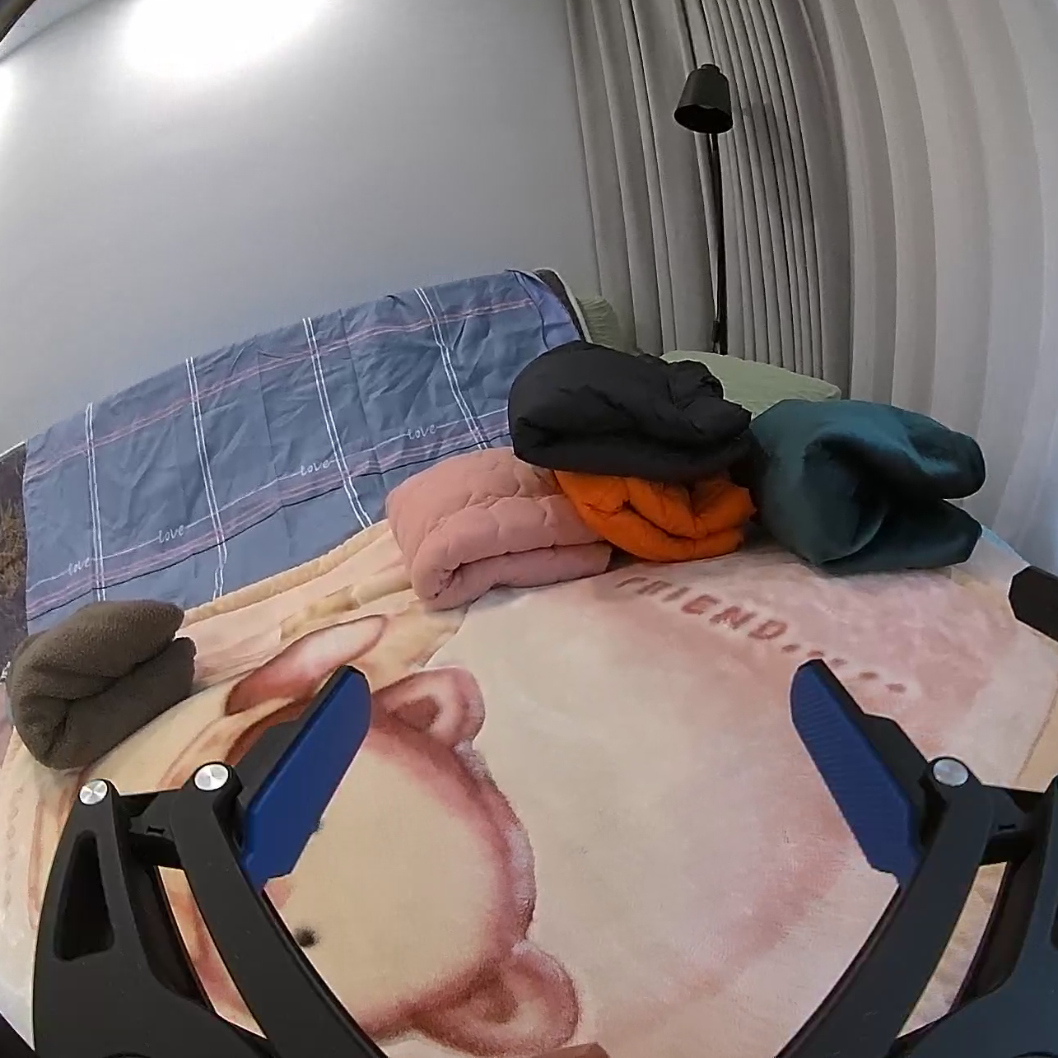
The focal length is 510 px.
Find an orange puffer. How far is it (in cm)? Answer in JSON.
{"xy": [658, 515], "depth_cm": 50.0}
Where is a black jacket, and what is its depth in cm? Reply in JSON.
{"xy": [625, 417], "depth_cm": 44.6}
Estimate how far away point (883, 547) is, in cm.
42.0
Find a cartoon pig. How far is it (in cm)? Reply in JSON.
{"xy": [413, 852], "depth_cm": 25.2}
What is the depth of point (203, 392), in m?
0.86
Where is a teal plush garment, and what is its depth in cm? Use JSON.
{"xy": [864, 482], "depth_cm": 40.4}
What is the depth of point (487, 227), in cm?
128.0
